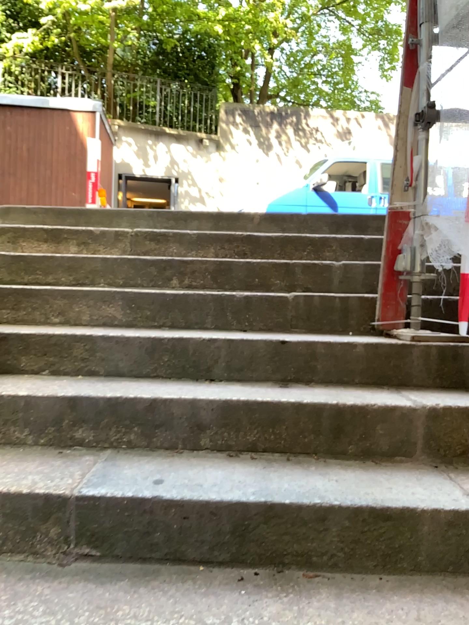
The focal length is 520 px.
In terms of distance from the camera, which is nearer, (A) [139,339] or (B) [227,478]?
(B) [227,478]

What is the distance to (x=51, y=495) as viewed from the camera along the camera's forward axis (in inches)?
51.9

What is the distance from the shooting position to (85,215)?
2.92 metres

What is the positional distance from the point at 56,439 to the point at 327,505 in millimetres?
866

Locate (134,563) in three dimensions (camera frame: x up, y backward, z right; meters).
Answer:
(-0.63, -1.30, -0.25)

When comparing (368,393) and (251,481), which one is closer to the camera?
(251,481)

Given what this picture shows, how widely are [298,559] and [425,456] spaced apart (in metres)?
0.57

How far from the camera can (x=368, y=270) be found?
2.58 m

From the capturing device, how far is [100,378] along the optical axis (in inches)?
74.6

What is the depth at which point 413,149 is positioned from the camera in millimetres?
2102

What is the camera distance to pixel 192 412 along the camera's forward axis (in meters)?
1.65

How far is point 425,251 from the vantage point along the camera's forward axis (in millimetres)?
2020

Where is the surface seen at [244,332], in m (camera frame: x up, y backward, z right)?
(-0.09, -2.25, 0.04)

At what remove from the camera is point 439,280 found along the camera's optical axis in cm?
222

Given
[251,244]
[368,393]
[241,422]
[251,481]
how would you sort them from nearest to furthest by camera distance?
[251,481] → [241,422] → [368,393] → [251,244]

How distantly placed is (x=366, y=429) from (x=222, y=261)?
50.2 inches

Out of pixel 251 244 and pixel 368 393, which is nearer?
pixel 368 393

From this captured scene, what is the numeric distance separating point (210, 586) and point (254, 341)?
0.95m

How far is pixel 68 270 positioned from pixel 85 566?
1.60 m

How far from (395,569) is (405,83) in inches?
69.9

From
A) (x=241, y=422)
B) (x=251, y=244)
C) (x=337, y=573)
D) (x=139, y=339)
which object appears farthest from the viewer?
(x=251, y=244)

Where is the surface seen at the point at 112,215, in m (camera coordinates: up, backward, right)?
(0.54, -2.95, -0.69)

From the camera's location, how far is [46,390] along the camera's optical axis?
171 centimetres
